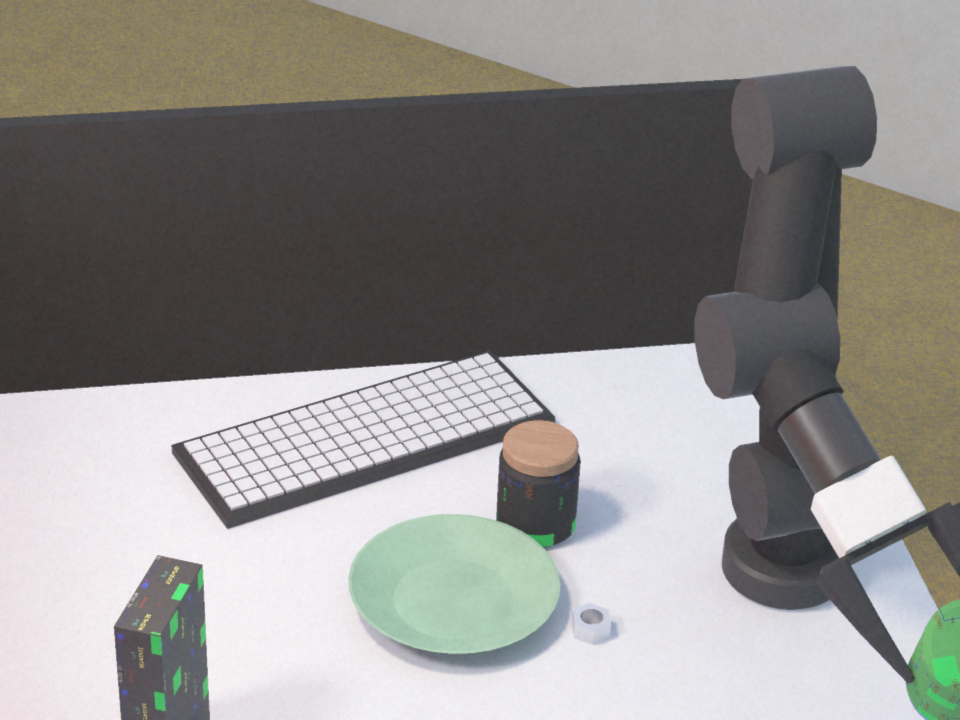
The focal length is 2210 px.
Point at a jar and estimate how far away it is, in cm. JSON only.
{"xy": [539, 481], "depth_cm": 200.3}
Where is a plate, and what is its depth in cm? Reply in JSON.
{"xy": [454, 583], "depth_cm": 200.2}
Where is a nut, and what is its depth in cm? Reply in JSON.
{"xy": [593, 617], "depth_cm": 196.7}
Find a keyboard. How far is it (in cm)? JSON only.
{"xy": [357, 438], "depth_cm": 215.2}
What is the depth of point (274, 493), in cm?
207.8
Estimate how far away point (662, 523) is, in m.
2.09
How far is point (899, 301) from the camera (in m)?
4.05
